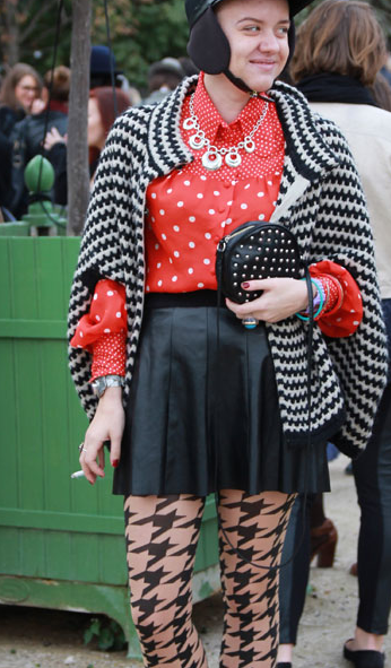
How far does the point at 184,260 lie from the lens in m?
3.06

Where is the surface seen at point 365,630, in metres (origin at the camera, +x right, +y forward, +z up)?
(0.56, 4.71, -0.98)

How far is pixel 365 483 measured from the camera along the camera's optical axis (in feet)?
15.6

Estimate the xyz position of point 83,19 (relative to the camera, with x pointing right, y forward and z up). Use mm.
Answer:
(-405, 5234, 1134)

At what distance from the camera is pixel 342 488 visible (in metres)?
7.31

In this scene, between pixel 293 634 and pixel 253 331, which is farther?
pixel 293 634

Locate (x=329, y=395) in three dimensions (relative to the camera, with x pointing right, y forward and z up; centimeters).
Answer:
(29, 315, -13)

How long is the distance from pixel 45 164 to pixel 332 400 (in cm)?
309

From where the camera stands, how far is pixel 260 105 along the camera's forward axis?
3.19 metres

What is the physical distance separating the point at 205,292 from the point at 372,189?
1652 mm

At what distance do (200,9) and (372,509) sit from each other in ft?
7.20

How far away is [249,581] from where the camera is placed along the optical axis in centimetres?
315

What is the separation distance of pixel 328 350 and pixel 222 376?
1.06 feet

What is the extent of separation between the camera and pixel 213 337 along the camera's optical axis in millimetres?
3050

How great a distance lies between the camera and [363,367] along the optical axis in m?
3.28

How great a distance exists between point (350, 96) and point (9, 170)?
405 centimetres

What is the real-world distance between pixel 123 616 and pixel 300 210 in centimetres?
207

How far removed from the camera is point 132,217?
305 cm

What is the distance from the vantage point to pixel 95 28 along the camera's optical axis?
69.6 feet

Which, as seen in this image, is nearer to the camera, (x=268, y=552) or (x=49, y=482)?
(x=268, y=552)

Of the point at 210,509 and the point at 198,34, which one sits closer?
the point at 198,34
